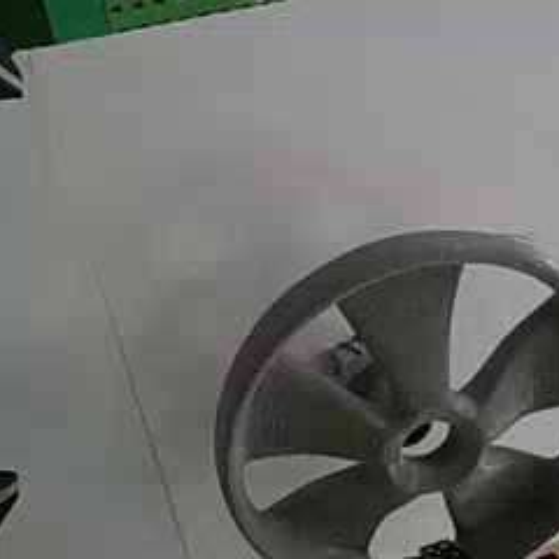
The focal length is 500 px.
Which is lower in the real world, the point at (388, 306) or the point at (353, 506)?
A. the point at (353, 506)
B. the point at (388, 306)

A

